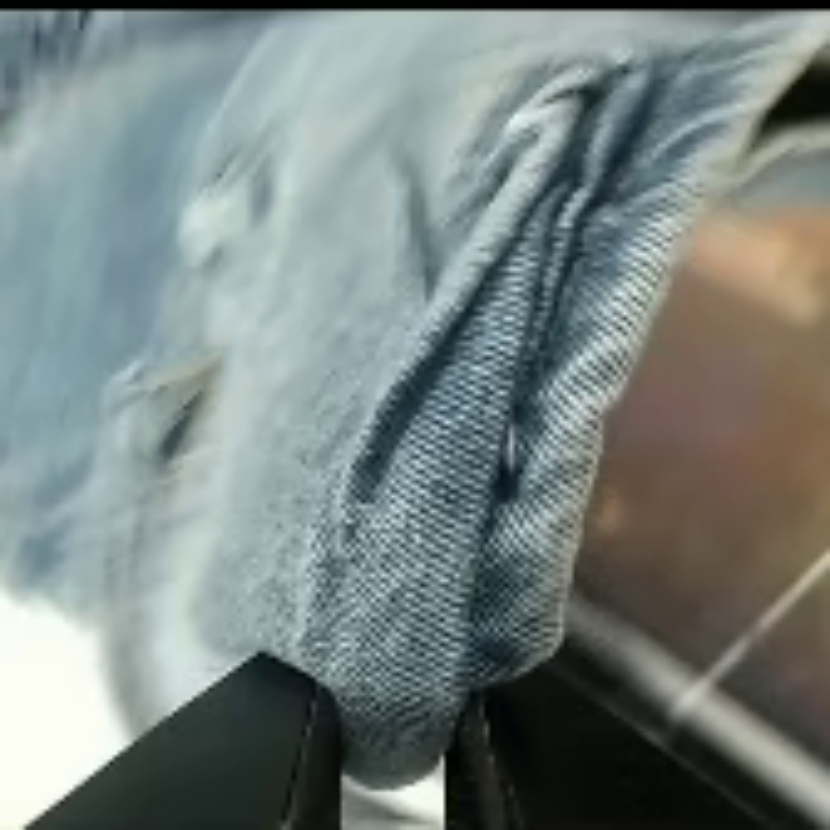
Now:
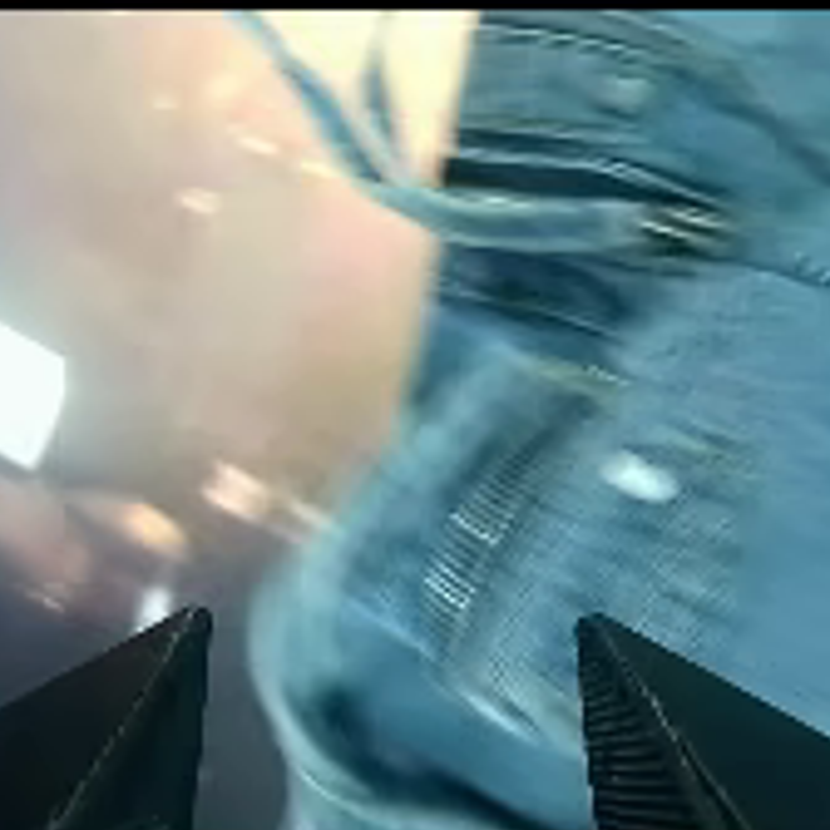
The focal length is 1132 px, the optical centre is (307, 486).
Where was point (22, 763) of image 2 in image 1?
on the gripper
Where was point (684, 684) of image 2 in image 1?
on the gripper
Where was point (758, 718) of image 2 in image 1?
on the gripper
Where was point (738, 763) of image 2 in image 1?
on the gripper
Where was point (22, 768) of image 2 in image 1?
on the gripper
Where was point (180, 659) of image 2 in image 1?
on the gripper
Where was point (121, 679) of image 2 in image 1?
on the gripper
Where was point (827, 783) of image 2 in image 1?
on the gripper
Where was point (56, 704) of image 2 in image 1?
on the gripper
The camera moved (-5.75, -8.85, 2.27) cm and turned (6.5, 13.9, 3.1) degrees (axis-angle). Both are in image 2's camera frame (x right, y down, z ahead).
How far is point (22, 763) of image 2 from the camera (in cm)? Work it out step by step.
Match in image 1: it moves with the camera, so can't triangulate
Depth ≈ 11.8 cm
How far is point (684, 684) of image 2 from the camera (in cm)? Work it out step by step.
Match in image 1: it moves with the camera, so can't triangulate
Depth ≈ 14.4 cm
